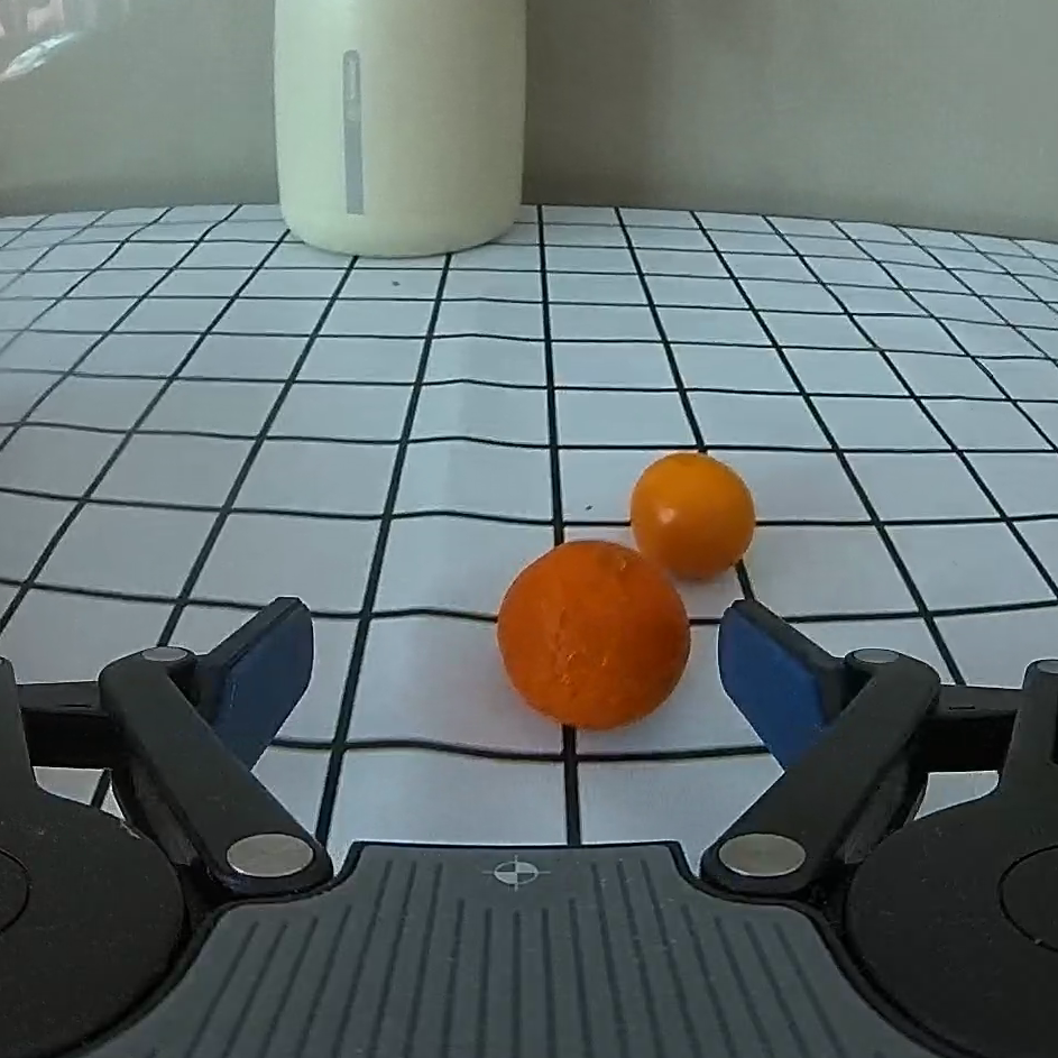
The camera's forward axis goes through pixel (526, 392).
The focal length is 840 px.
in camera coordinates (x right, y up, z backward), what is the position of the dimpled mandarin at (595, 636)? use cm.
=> [1.4, -4.1, -15.0]
